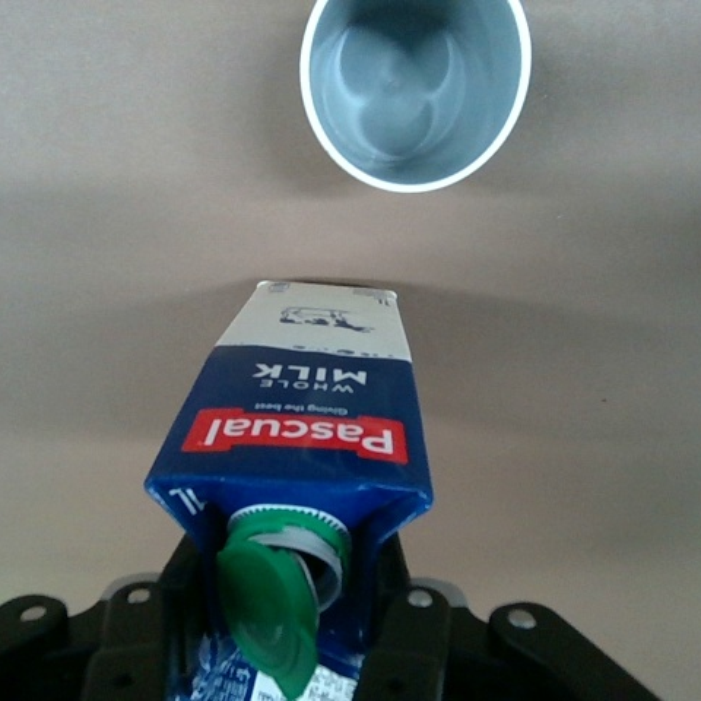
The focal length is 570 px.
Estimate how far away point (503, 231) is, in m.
0.312
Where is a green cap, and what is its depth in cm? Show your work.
Pixel: (269, 596)
Edge pixels: (248, 662), (302, 507)
Apparent span = √((302 − 248)² + (662 − 507)²) = 164 px
Real span ≈ 3.8 cm
Distance from the camera = focal length × real span ÷ apparent span = 570 × 3.8 ÷ 164 = 13.2 cm
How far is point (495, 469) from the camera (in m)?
0.372
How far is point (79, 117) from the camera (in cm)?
29.9
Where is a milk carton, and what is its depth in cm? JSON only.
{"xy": [295, 437], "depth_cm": 14.0}
